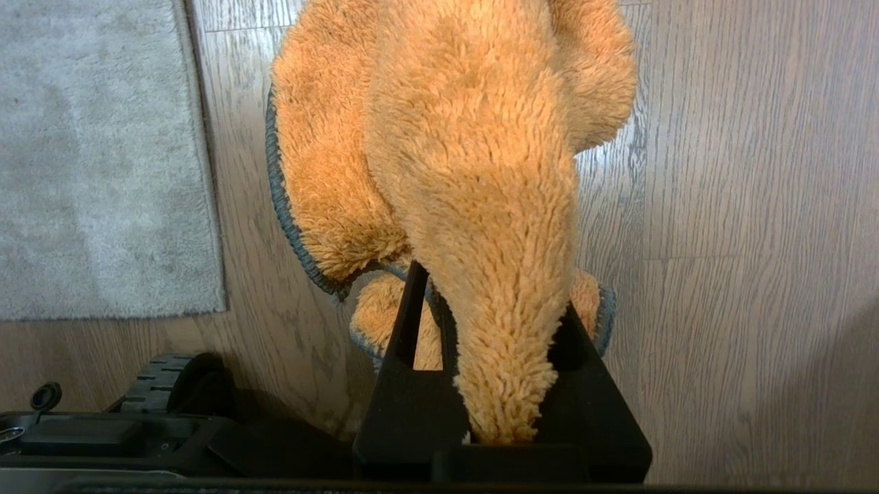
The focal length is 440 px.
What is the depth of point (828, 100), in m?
0.50
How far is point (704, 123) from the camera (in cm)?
51.0
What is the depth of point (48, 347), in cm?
58.7
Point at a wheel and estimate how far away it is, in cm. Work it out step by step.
Location: (181, 385)
Edge pixels: (134, 383), (230, 383)
Size in the image = 230 − 134 = 96 px
Actual size ≈ 11.6 cm
Depth = focal length × actual size / size in the image = 440 × 11.6 / 96 = 53.2 cm
